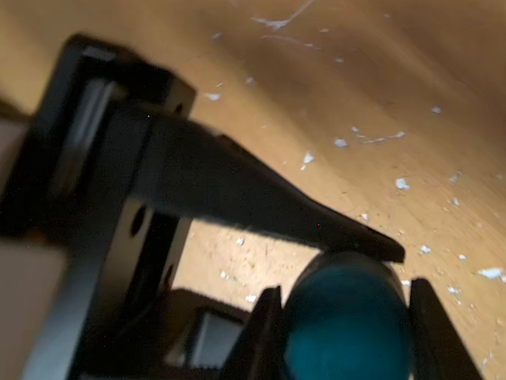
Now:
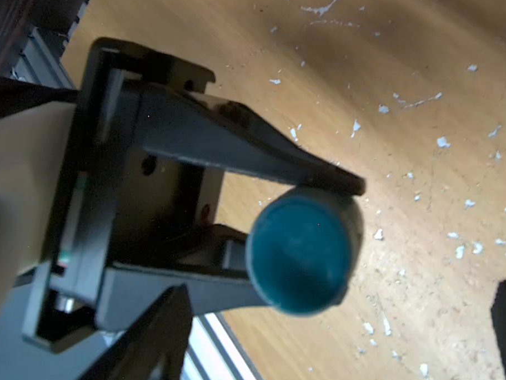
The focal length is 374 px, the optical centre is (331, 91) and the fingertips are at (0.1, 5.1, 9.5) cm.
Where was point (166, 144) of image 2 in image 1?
[176, 195]
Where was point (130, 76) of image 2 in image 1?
[118, 93]
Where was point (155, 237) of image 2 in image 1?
[117, 324]
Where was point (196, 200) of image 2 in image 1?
[164, 259]
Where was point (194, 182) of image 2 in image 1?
[165, 233]
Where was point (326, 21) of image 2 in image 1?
[281, 37]
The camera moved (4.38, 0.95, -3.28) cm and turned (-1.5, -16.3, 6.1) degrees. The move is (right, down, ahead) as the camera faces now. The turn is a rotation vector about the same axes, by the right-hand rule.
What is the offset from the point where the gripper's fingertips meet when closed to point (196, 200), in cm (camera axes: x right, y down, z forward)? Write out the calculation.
Match in image 1: (164, 259)
Lens distortion: small
Corrected for the turn = (164, 259) rotated by (1.5, 16.3, -6.1) degrees = (297, 246)
Parallax in x = 297 - 196 = 101 px
Pixels from centre = 297 - 331 = -34 px
Depth = (focal length * move right - pixels from centre * move ahead) / parallax = (374 * 4.38 - (-34) * (-3.28)) / 101 = (1638.12 - 111.52) / 101 = 1526.6 / 101 = 15.1 cm
Right of the camera ≈ -5.5 cm
Down from the camera ≈ 4.1 cm
Offset = (right, down, depth) - fingertips = (-5.5, 4.1, 15.1) - (0.1, 5.1, 9.5) = (-5.6, -1.0, 5.6) cm
Is that point where the fingertips would close? no
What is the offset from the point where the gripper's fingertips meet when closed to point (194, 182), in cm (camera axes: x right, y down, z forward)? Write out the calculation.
Match in image 1: (165, 233)
Lens distortion: small
Corrected for the turn = (165, 233) rotated by (1.5, 16.3, -6.1) degrees = (295, 222)
Parallax in x = 295 - 194 = 101 px
Pixels from centre = 295 - 331 = -36 px
Depth = (focal length * move right - pixels from centre * move ahead) / parallax = (374 * 4.38 - (-36) * (-3.28)) / 101 = (1638.12 - 118.08) / 101 = 1520.04 / 101 = 15.0 cm
Right of the camera ≈ -5.5 cm
Down from the camera ≈ 3.4 cm
Offset = (right, down, depth) - fingertips = (-5.5, 3.4, 15.0) - (0.1, 5.1, 9.5) = (-5.6, -1.7, 5.5) cm
Is that point where the fingertips would close? no
